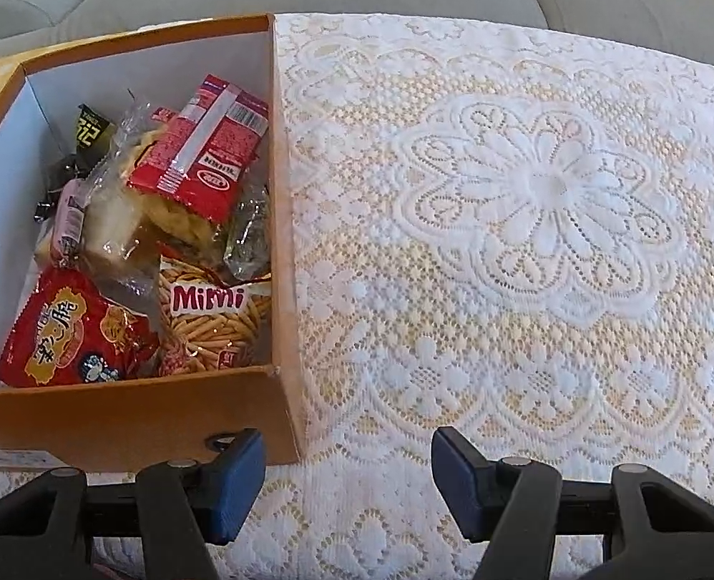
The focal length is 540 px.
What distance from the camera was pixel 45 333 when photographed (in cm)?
28.9

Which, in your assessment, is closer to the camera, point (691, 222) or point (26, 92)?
point (26, 92)

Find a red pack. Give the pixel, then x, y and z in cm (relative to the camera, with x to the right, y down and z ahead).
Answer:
[200, 149], at (-9.5, -8.7, 31.1)

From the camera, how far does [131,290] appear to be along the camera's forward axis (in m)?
0.298

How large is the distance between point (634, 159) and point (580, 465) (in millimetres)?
300

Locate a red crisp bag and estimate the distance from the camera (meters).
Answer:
[72,339], 0.285 meters

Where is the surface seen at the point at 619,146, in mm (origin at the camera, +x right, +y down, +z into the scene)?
(245, -136, 446)

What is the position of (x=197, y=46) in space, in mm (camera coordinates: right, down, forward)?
(-119, -185, 362)

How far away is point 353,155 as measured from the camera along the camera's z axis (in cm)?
42.6

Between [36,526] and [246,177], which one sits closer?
[36,526]

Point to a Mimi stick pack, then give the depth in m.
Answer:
(212, 322), 0.272 m

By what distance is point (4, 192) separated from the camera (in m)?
0.320

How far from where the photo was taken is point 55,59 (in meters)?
0.344

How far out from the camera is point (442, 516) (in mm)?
265

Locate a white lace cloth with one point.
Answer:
(545,207)

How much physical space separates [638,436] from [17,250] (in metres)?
0.443

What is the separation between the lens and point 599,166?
0.423 m

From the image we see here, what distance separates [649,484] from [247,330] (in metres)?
0.221

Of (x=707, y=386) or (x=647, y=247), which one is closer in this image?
(x=707, y=386)

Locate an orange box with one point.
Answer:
[107, 410]

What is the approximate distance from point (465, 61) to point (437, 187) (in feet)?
0.663

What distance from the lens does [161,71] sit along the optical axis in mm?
373
